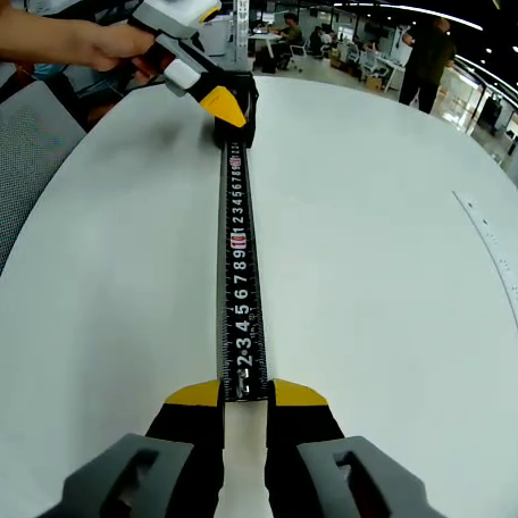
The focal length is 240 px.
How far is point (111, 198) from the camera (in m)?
0.206
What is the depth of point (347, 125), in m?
0.310
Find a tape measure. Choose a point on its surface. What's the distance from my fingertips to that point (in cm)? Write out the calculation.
Where the fingertips would meet: at (254, 372), depth ≈ 12.5 cm
Tape measure: at (242, 361), depth ≈ 11.3 cm
Forward = object depth − fingertip depth = 11.3 − 12.5 = -1.2 cm
Right of the fingertips ≈ -0.7 cm
Down from the fingertips ≈ -1.2 cm
Total distance = √(forward² + right² + down²) = √((-1.2)² + (-0.7)² + (-1.2)²) = 1.8 cm
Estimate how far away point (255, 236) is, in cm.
16.7
